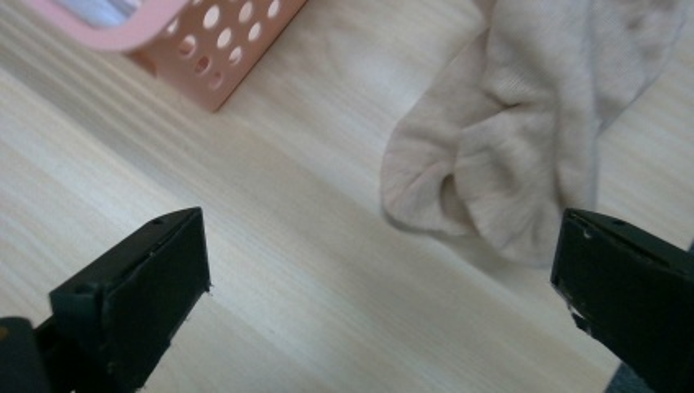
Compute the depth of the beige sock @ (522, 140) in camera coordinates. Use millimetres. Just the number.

177

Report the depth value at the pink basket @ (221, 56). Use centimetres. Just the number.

16

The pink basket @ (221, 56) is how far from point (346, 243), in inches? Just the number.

4

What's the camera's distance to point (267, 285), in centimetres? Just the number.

18

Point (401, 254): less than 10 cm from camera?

No

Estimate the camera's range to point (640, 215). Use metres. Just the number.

0.18

